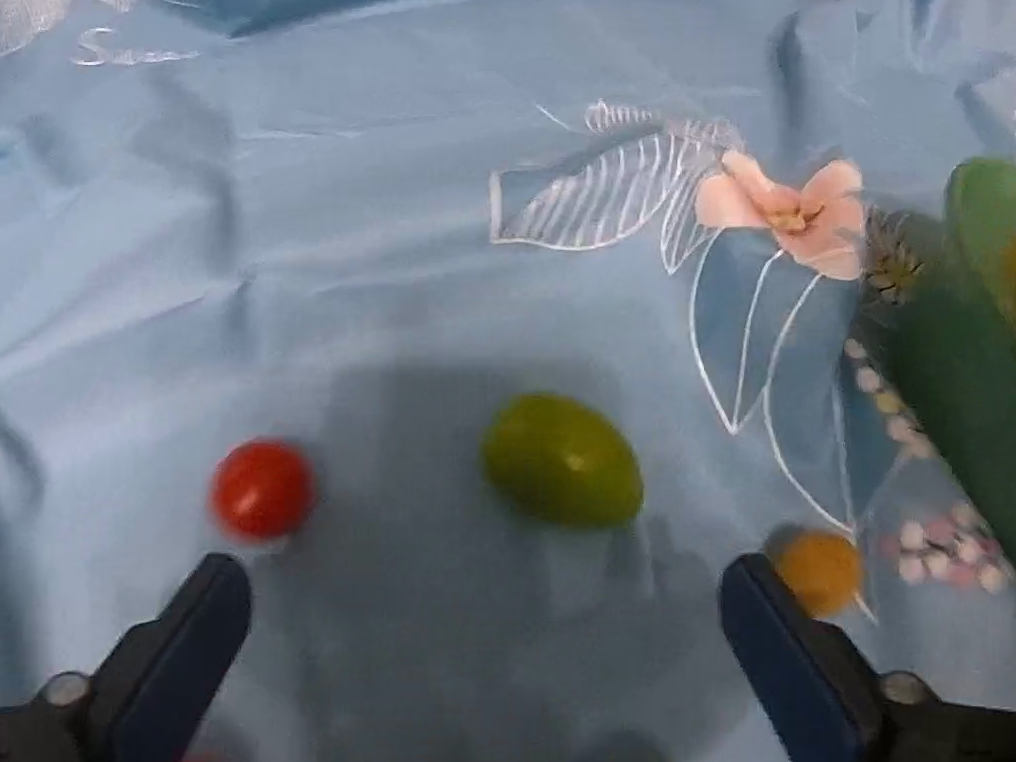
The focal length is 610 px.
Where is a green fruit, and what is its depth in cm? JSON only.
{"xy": [550, 453], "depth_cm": 15.1}
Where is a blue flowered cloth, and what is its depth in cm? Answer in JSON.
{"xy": [267, 164], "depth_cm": 23.5}
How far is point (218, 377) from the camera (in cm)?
17.8
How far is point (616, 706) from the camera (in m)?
0.141
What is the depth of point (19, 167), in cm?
22.6
